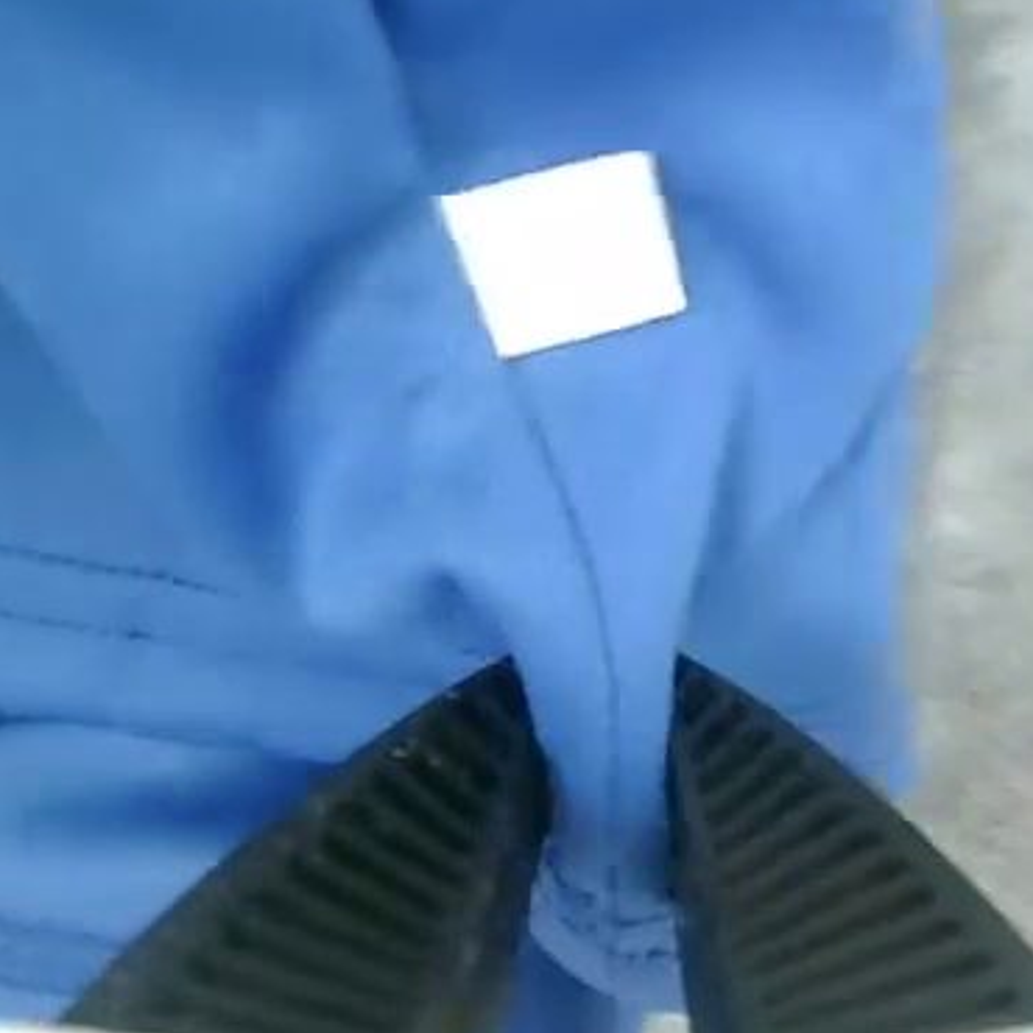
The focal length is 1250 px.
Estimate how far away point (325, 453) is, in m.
0.131
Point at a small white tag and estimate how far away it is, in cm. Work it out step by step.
Location: (568, 252)
Edge pixels: (470, 279), (668, 228)
Apparent size = √((668 - 470)² + (279 - 228)²) = 204 px
True size ≈ 2.1 cm
Distance from the camera = focal length · true size / apparent size = 1250 · 2.1 / 204 = 12.9 cm
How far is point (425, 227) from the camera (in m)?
0.130
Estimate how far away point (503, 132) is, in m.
0.130
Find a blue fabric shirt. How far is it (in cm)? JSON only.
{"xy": [157, 336], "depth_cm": 12.9}
